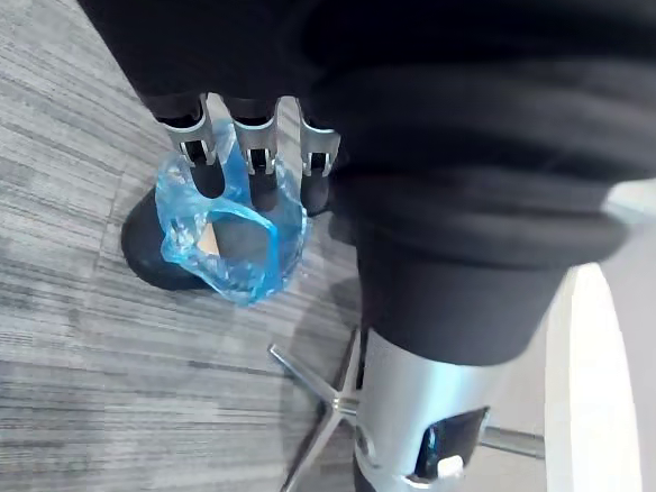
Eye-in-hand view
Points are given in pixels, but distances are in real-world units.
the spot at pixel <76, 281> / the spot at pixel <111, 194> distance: 16.9 cm.
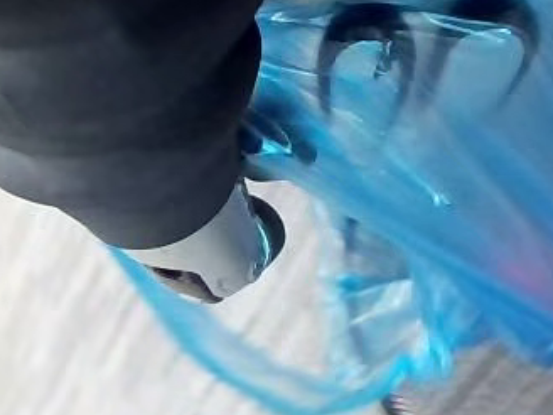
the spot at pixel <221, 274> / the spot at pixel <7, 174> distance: 5.8 cm.
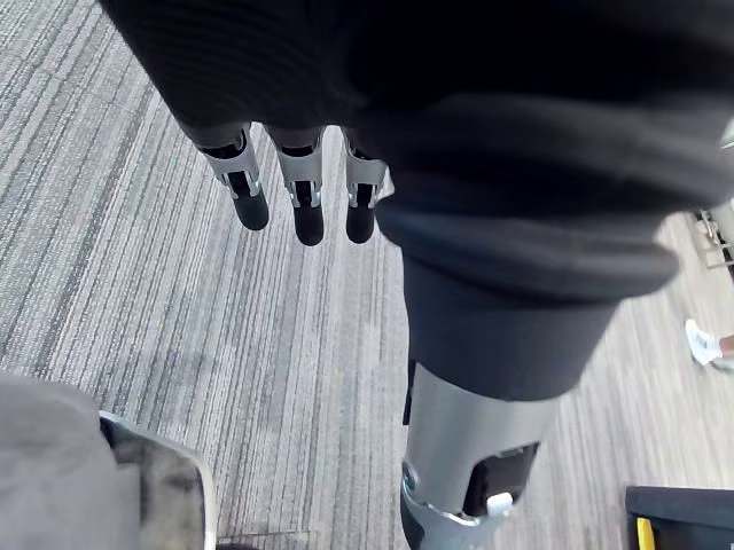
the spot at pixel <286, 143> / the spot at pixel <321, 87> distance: 7.4 cm.
